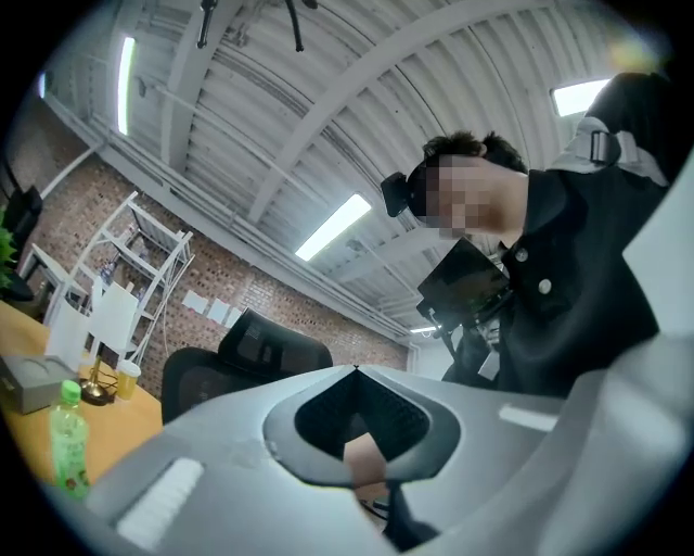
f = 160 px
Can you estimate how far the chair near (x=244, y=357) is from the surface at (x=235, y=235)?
2.62 meters
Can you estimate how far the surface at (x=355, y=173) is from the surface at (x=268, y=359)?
1.85 meters
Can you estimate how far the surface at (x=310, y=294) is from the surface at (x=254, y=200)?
1.80 meters
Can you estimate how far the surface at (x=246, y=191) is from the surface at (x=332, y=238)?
1.57 meters
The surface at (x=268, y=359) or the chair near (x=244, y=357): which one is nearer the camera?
The chair near (x=244, y=357)
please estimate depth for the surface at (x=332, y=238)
1.67 meters
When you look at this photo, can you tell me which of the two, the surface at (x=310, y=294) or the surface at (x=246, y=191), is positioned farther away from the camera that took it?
The surface at (x=310, y=294)
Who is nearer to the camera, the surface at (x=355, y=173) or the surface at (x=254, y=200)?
The surface at (x=355, y=173)
